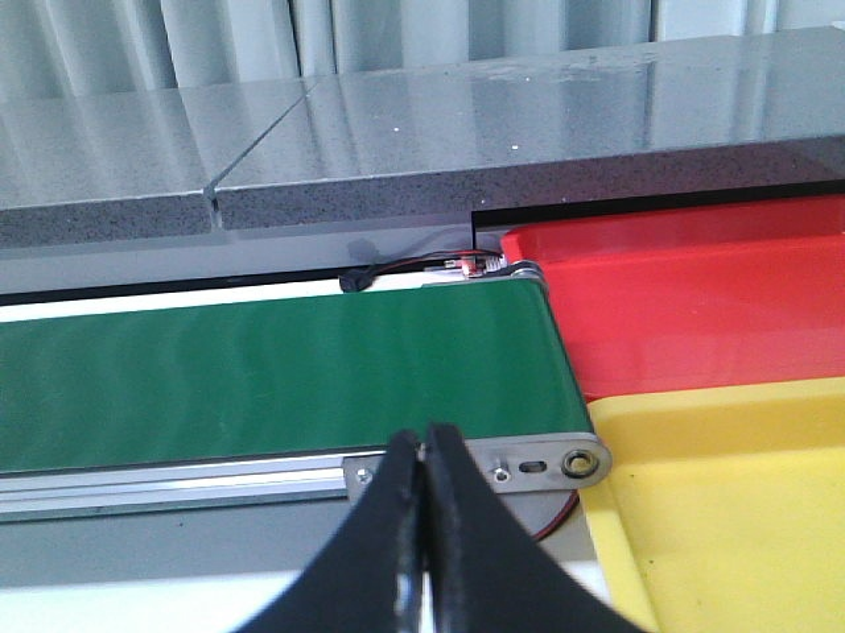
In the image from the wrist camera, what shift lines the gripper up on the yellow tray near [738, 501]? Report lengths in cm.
15.4 to the right, 13.6 down
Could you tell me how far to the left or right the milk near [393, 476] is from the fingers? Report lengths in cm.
not in this picture
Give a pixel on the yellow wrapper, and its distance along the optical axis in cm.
not in the image
